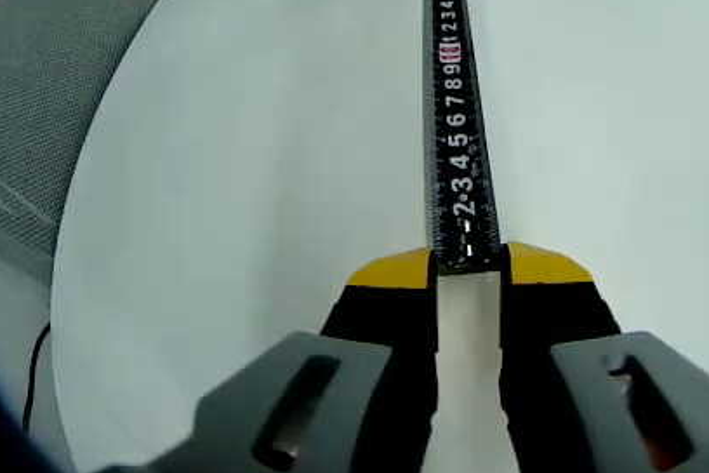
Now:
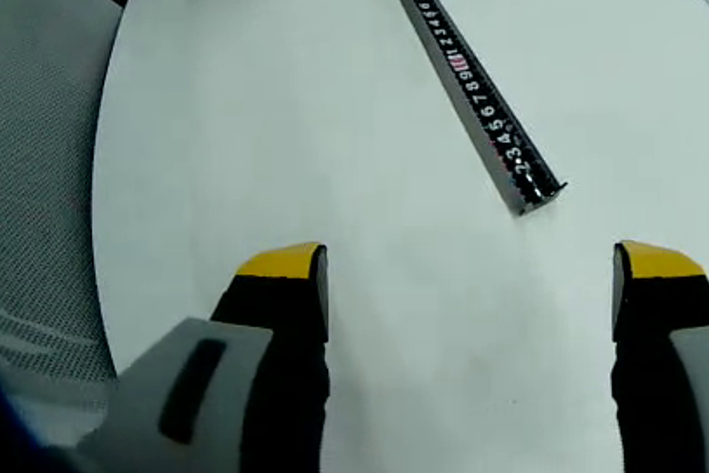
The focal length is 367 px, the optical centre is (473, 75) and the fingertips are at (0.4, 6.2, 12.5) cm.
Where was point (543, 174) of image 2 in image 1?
[487, 225]
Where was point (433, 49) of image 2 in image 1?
[426, 32]
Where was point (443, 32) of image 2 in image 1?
[452, 15]
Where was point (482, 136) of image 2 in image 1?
[434, 149]
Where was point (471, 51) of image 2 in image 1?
[471, 41]
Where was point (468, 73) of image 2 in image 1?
[455, 68]
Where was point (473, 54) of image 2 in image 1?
[472, 45]
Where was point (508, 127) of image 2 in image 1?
[471, 148]
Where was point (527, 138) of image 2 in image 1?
[488, 169]
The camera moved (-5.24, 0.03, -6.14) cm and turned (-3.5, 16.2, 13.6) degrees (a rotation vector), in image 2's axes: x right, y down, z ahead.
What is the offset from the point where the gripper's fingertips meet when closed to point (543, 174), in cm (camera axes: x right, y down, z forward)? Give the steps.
In image 1: (487, 225)
Lens distortion: small
With the camera's turn undone = (487, 225) rotated by (3.5, -16.2, -13.6) degrees = (416, 207)
Shift in x = 416 − 543 = -127 px
Pixels from centre = 416 − 473 = -57 px
Depth = (focal length × move right − pixels from centre × move ahead) / shift = (367 × (-5.24) − (-57) × (-6.14)) / (-127) = (-1923.08 − 349.98) / (-127) = -2273.06 / (-127) = 17.9 cm
Right of the camera ≈ 3.5 cm
Down from the camera ≈ 5.0 cm
From the fingertips = (right, down, depth) − fingertips = (3.5, 5.0, 17.9) − (0.4, 6.2, 12.5) = (3.1, -1.2, 5.4) cm
Is that point where the fingertips would close? no
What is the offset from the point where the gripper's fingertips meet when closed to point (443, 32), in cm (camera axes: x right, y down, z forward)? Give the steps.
In image 1: (452, 15)
Lens distortion: small
With the camera's turn undone = (452, 15) rotated by (3.5, -16.2, -13.6) degrees = (325, 7)
Shift in x = 325 − 443 = -118 px
Pixels from centre = 325 − 473 = -148 px
Depth = (focal length × move right − pixels from centre × move ahead) / shift = (367 × (-5.24) − (-148) × (-6.14)) / (-118) = (-1923.08 − 908.72) / (-118) = -2831.8 / (-118) = 24.0 cm
Right of the camera = (x − centre x) × depth / focal length = (443 − 473) × 24.0 / 367 = -2.0 cm
Down from the camera = (y − centre y) × depth / focal length = (32 − 75) × 24.0 / 367 = -2.8 cm
From the fingertips = (right, down, depth) − fingertips = (-2.0, -2.8, 24.0) − (0.4, 6.2, 12.5) = (-2.4, -9.0, 11.5) cm
Is that point where the fingertips would close? no
